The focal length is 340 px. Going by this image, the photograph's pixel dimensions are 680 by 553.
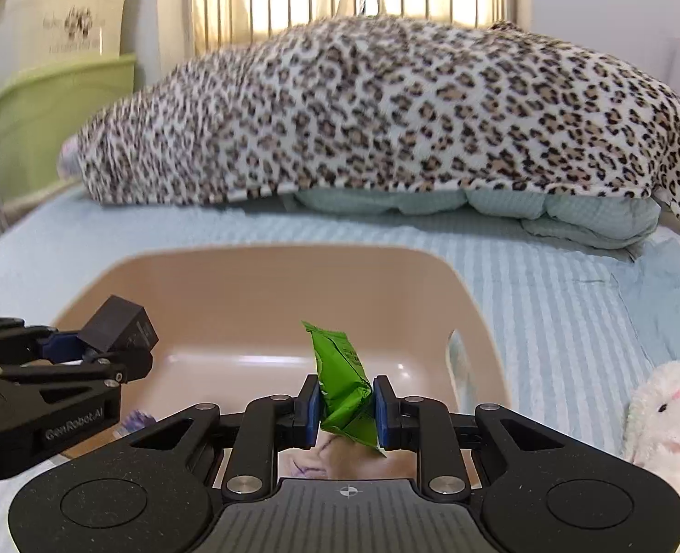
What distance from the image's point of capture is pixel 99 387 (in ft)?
0.380

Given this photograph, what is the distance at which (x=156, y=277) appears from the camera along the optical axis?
288 mm

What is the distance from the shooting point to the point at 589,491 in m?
0.042

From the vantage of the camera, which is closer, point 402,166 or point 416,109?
point 416,109

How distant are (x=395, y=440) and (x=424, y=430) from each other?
0.015m

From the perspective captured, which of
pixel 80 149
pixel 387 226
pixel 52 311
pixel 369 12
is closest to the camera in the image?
pixel 52 311

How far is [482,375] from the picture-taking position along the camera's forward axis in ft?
0.570

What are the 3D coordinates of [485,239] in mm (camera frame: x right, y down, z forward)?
(228, -62, 507)

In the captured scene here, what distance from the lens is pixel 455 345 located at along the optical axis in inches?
9.01

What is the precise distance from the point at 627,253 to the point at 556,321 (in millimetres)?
322

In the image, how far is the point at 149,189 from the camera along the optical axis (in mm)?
665

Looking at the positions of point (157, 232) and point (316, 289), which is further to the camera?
point (157, 232)

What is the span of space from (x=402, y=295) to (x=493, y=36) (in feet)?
1.631

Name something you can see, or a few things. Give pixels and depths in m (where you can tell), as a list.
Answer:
- beige plastic tub (267, 267): 0.286 m
- white plush bunny (677, 424)
- leopard-print blanket (396, 116): 0.464 m
- green bin (60, 120)
- crumpled green snack packet (343, 383): 0.125 m

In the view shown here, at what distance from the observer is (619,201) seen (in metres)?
0.405

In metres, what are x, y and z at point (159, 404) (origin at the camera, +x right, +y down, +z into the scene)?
(-0.168, 0.114, 0.270)

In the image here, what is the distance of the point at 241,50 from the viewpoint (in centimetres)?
62.4

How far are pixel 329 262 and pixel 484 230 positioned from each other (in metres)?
0.369
